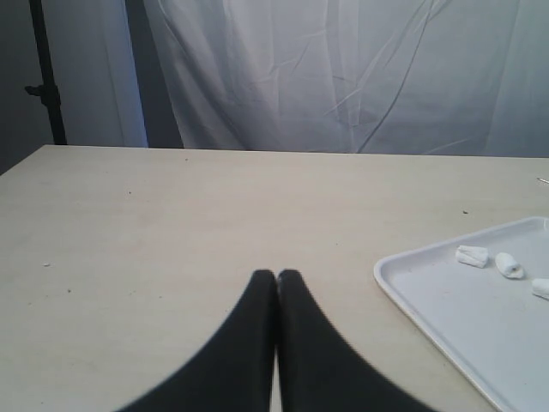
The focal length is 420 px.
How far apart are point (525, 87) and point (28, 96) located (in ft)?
2.85

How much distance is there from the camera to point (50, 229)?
0.49 metres

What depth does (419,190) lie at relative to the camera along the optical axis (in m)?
0.58

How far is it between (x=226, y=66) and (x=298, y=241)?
43.8cm

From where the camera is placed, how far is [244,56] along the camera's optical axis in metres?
0.76

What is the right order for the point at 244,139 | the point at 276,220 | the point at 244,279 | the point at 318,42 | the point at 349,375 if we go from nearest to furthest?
the point at 349,375 → the point at 244,279 → the point at 276,220 → the point at 318,42 → the point at 244,139

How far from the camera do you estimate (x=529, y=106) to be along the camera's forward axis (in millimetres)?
751

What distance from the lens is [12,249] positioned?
1.486ft

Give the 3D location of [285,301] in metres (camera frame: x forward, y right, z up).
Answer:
(0.096, 0.003, -0.026)

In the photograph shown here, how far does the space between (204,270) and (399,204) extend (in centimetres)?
26.6

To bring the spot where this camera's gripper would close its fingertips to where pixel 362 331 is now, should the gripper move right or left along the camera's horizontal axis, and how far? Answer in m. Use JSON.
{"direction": "right", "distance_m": 0.073}

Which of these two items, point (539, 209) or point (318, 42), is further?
point (318, 42)

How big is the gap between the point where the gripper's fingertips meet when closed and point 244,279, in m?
0.30

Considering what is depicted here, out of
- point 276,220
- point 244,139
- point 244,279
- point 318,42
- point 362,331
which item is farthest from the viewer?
point 244,139

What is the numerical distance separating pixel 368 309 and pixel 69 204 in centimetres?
38.5

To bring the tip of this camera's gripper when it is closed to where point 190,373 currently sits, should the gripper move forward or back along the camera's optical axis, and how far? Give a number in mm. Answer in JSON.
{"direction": "back", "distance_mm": 51}

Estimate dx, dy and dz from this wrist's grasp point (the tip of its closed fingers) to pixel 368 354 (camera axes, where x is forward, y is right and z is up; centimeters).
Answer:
(21.5, 7.3, -10.0)

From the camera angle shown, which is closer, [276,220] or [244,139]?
[276,220]

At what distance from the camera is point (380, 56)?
732mm

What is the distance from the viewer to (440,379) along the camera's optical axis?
31.6cm

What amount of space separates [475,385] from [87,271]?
1.154 feet

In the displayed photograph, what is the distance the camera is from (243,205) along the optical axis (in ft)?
1.76

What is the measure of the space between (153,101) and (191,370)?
899 millimetres

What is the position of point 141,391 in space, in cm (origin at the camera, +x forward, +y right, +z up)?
(30.5, -9.4, -14.6)

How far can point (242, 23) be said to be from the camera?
0.74 metres

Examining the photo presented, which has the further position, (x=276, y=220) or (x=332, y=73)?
(x=332, y=73)

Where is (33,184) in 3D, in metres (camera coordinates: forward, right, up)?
(0.580, -0.325, 0.003)
